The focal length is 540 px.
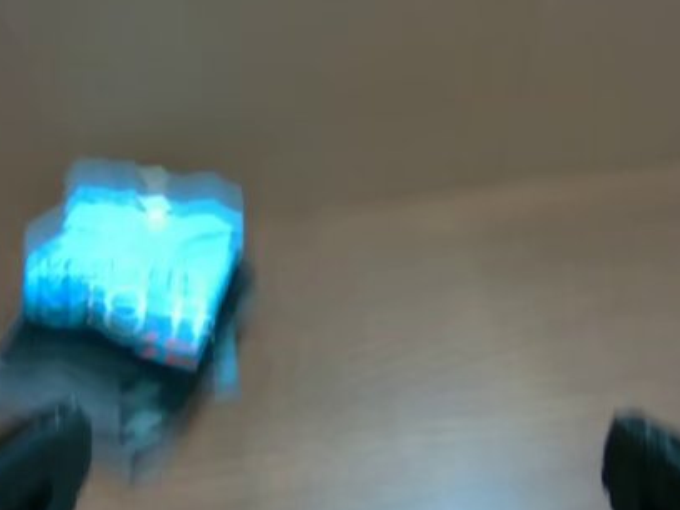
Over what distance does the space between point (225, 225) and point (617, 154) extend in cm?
65.3

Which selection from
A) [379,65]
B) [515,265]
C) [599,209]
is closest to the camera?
[379,65]

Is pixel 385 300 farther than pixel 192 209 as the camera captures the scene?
Yes

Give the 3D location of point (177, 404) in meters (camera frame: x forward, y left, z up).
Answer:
(0.543, 0.161, -0.148)

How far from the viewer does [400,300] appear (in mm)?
703

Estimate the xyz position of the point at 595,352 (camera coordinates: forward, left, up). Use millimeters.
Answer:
(640, -305, -116)

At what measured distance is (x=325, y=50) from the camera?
0.648 metres

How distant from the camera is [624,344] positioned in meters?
0.646

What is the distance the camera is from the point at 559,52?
0.712 metres

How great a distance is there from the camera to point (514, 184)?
857 mm

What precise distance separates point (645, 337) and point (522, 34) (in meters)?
0.410

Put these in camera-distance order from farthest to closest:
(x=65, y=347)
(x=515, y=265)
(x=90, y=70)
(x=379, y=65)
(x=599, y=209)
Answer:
(x=599, y=209)
(x=515, y=265)
(x=379, y=65)
(x=90, y=70)
(x=65, y=347)

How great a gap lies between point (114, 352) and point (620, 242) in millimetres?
672

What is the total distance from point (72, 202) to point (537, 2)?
2.002 ft

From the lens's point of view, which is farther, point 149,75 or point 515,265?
point 515,265

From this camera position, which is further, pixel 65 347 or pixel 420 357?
pixel 420 357

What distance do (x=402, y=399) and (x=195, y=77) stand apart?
1.460 feet

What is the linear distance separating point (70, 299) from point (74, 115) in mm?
253

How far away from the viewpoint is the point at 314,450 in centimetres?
57.1

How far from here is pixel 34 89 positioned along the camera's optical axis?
61.7 centimetres

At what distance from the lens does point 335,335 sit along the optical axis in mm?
670

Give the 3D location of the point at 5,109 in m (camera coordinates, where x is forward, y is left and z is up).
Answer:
(0.628, 0.389, 0.170)

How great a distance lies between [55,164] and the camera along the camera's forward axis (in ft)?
2.284
